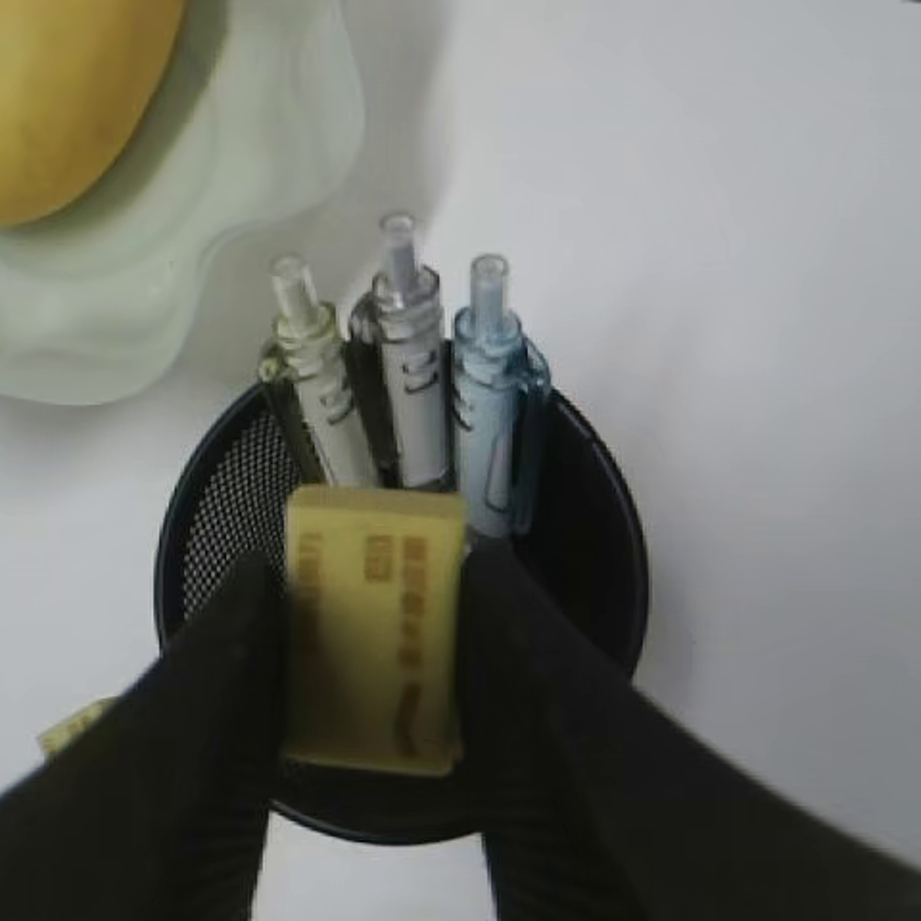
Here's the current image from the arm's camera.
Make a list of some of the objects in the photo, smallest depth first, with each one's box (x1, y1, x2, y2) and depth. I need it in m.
- small yellow block: [286, 485, 466, 775]; 0.104 m
- black mesh cup: [155, 388, 649, 844]; 0.152 m

